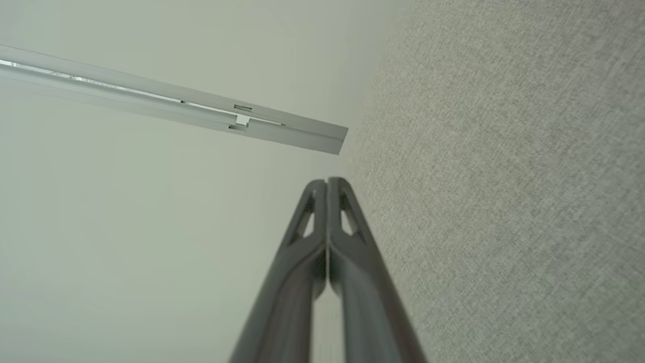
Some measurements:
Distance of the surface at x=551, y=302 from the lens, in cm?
15.2 centimeters
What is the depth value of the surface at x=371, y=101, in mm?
386 millimeters
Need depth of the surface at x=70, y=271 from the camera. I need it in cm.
89.4 centimeters
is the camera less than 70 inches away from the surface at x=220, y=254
Yes
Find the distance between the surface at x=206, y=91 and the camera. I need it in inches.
27.5 inches
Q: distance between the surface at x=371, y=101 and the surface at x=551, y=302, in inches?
10.7 inches
